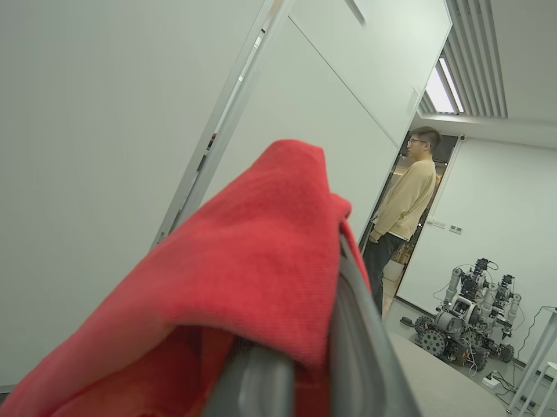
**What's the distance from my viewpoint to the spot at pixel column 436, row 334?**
2370 millimeters

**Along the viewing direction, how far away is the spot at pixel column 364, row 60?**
1159 millimeters

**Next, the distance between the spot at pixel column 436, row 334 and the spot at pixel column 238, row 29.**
2710 millimeters

